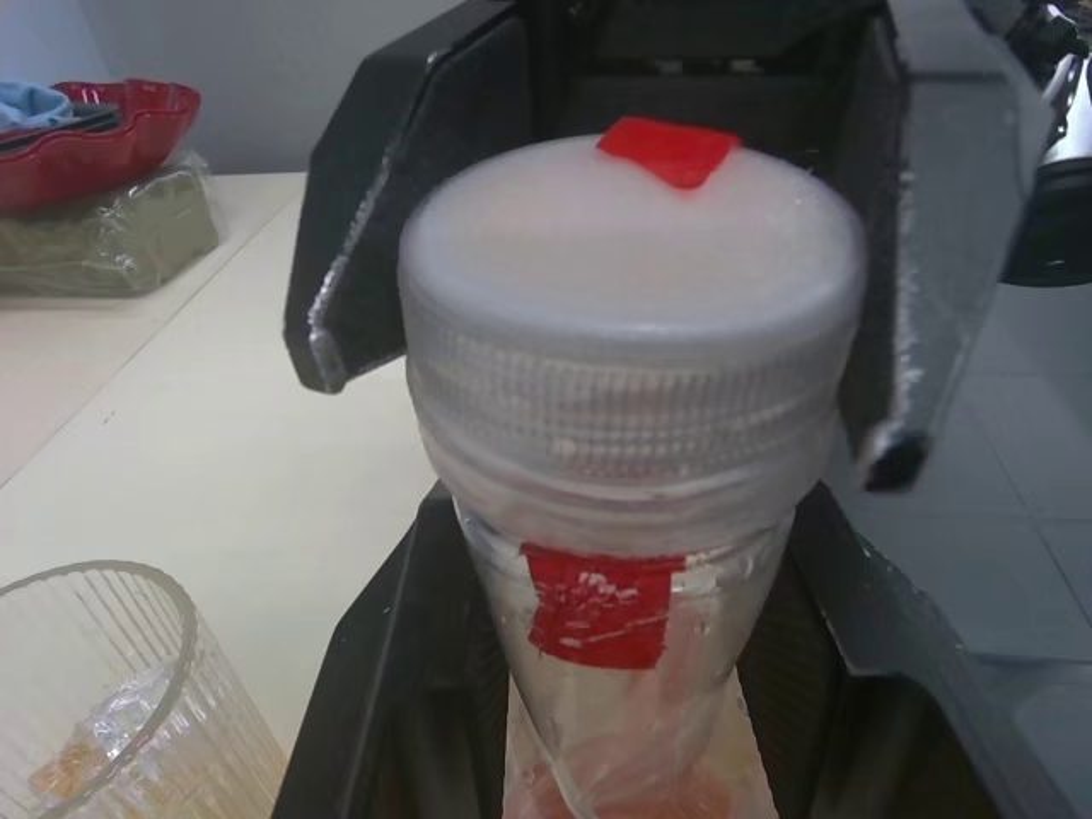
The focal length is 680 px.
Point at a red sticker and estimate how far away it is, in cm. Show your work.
Position in the image: (679, 154)
Opposite edges: (599, 143), (721, 163)
Apparent span = sqrt((721 - 599)^2 + (163 - 143)^2) = 124 px
Physical span ≈ 1.1 cm
Distance = focal length * physical span / apparent span = 680 * 1.1 / 124 = 6.0 cm
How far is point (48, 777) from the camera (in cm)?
16.2
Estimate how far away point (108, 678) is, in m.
0.17
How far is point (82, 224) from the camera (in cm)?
44.5
